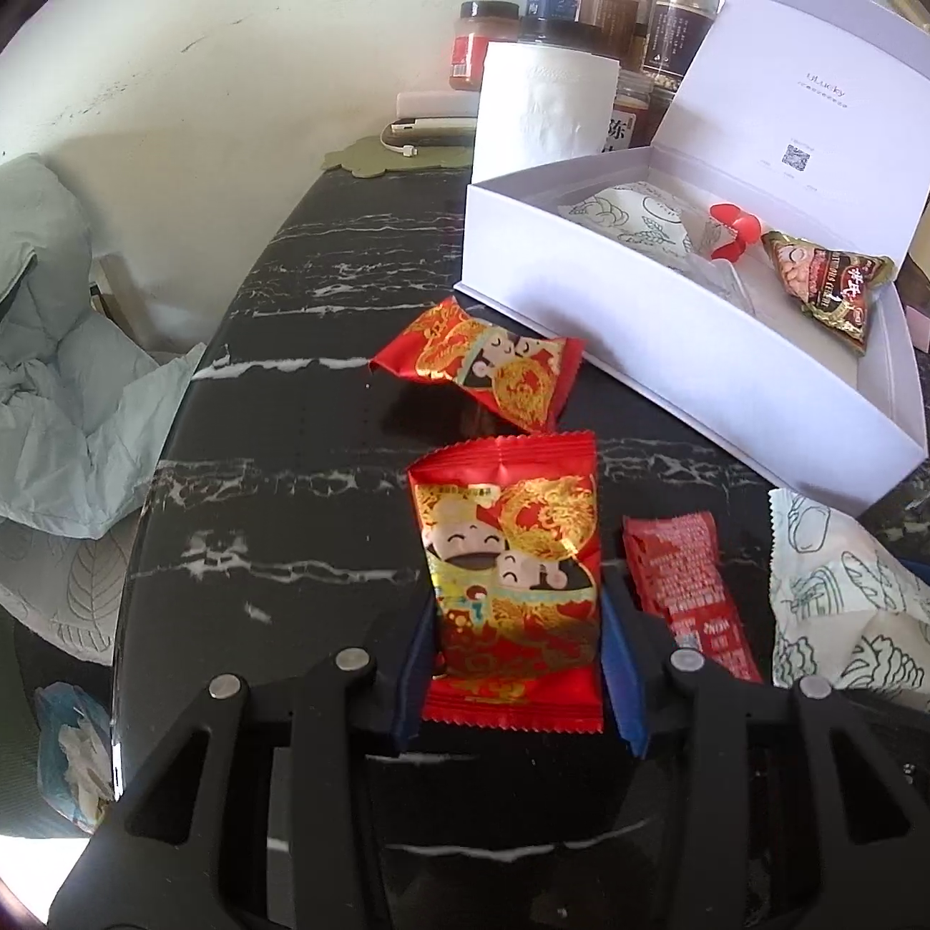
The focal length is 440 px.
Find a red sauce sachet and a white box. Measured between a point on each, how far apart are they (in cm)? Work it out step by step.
Red sauce sachet: at (504, 508), depth ≈ 11.5 cm
White box: at (767, 373), depth ≈ 14.1 cm
Gap across the image ≈ 10.4 cm
Depth gap = 14.1 - 11.5 = 2.6 cm
Total distance = √(gap across the image² + depth gap²) = √(10.4² + 2.6²) = 10.7 cm
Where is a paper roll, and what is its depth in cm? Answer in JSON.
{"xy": [544, 101], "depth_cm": 19.8}
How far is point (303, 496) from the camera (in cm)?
14.0
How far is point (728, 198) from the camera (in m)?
0.275
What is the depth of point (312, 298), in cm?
20.3
